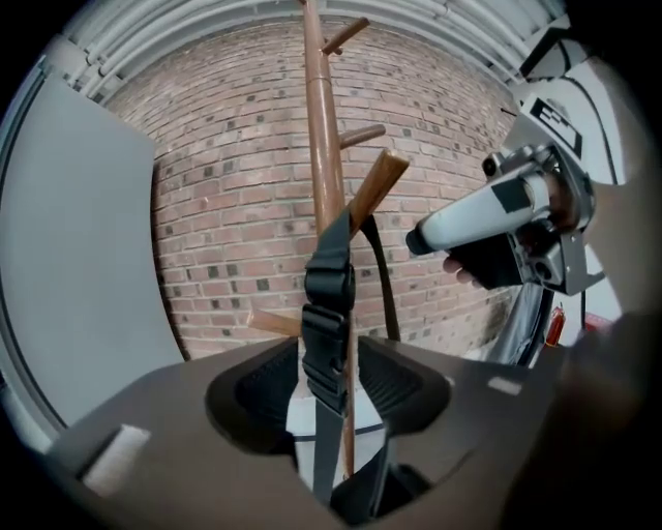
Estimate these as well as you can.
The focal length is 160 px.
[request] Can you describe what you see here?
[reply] A black buckled strap hangs on a wooden stand with pegs between your dark gripper fingers, with a brick wall behind, a grey panel on the left and a white and metallic device with someone's fingertips showing on the right.
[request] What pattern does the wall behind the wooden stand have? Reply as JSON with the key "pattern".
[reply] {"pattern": "brick"}
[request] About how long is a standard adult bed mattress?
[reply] About 2 metres.
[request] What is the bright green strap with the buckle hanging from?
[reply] The strap is black; it hangs from a wooden peg.
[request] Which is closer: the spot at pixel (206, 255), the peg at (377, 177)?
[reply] The peg at (377, 177).
